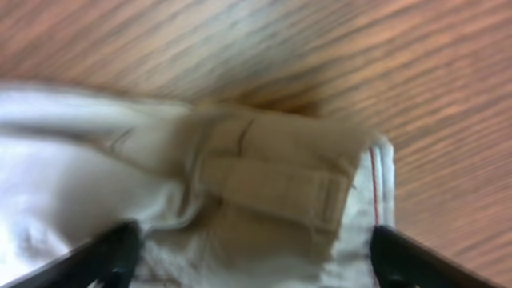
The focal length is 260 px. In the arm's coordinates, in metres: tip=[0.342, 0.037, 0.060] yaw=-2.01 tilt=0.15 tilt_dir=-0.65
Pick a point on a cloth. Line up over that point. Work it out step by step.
Cloth: pixel (253, 188)
Where the gripper would land: (251, 188)
Offset right in the picture: about 0.000 m
Offset up in the picture: about -0.001 m
Picture right, in the arm's axes = (cos(yaw), sin(yaw)) = (cos(-2.01), sin(-2.01)) = (-0.425, -0.905)
Picture up, in the arm's axes = (-sin(yaw), cos(yaw)) = (0.905, -0.425)
Move = offset right * picture right + offset up * picture up = 0.000 * (-0.425, -0.905) + (-0.001) * (0.905, -0.425) = (-0.001, 0.000) m
New position = tip + move = (0.342, 0.037) + (-0.001, 0.000) = (0.341, 0.037) m
Length of the move = sqrt((-0.001)^2 + 0.000^2) = 0.001 m
Lined up before the move (within 0.02 m)? 0.001 < 0.02, so yes
